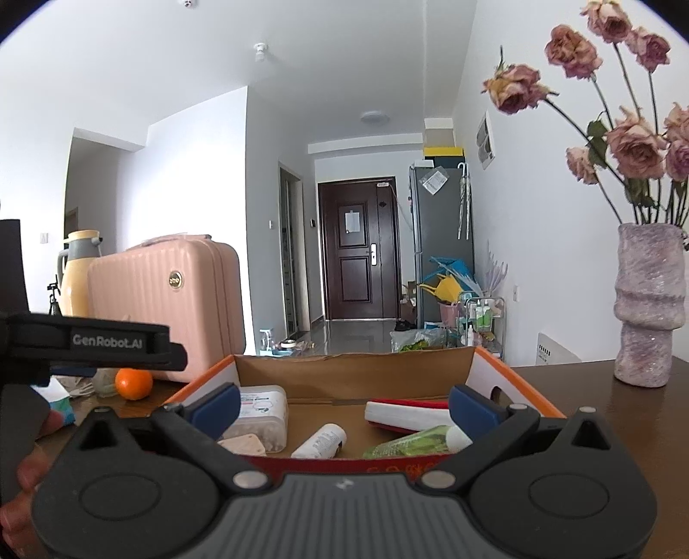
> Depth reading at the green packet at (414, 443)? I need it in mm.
207
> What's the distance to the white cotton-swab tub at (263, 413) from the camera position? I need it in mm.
307
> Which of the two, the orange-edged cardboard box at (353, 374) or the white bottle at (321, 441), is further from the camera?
orange-edged cardboard box
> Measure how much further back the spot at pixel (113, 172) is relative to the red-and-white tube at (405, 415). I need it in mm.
2665
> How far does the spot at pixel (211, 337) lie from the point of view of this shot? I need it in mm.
471
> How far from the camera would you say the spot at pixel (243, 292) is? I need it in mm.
2821
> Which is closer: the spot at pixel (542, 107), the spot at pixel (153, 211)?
spot at pixel (542, 107)
